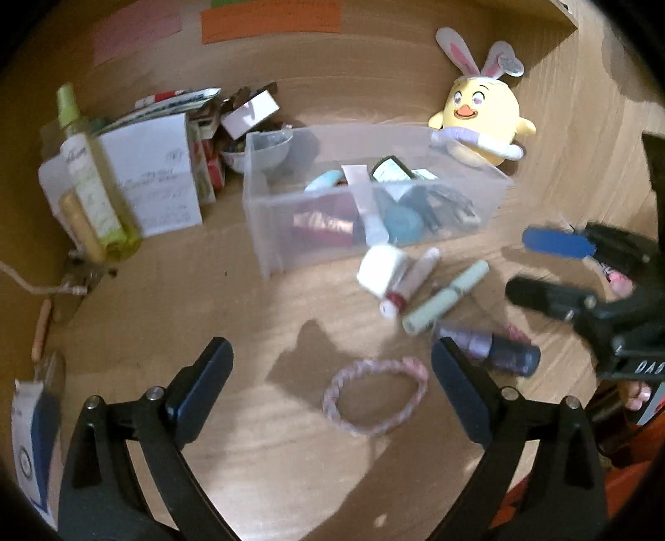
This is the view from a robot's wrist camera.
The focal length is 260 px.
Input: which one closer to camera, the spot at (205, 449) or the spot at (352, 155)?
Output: the spot at (205, 449)
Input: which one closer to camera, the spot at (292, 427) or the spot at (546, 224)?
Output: the spot at (292, 427)
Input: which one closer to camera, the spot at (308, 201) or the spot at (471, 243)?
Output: the spot at (308, 201)
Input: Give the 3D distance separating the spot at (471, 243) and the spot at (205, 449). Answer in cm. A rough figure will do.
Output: approximately 30 cm
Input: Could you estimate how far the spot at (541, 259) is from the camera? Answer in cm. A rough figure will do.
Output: approximately 24 cm
